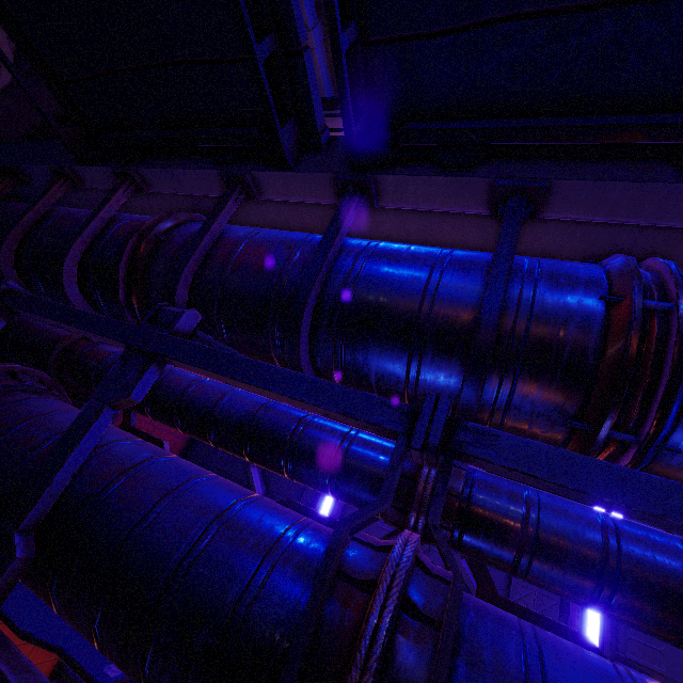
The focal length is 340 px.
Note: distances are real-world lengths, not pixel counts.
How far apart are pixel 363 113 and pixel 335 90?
30891mm

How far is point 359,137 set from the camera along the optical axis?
3.19 metres

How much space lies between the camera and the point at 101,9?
138 inches

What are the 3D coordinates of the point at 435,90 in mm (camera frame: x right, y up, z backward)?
(808, 2149, -2920)

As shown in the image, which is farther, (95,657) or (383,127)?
(95,657)

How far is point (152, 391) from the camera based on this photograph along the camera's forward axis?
13.1 feet

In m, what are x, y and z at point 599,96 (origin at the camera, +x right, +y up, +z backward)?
(1.91, 1.82, -2.54)

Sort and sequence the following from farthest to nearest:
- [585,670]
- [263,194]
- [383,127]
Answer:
[263,194] → [383,127] → [585,670]

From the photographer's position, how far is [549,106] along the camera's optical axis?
2693 mm

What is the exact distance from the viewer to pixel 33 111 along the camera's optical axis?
778 centimetres

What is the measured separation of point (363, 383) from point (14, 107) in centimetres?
1012

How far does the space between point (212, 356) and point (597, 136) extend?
3.38 meters

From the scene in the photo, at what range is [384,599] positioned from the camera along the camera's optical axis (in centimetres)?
186

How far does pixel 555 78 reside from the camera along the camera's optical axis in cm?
256

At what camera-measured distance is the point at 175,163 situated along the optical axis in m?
4.39

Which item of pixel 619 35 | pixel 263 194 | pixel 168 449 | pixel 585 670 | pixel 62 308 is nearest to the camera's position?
pixel 585 670

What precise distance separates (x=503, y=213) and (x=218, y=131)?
3249mm

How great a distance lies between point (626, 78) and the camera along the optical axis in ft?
7.91

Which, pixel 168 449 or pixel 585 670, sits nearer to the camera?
pixel 585 670

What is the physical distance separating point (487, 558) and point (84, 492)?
10.4 ft

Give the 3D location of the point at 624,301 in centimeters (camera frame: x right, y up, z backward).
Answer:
(193, 27, -232)

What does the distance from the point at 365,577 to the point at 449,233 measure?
3.19 metres

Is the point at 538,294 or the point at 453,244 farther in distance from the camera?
the point at 453,244
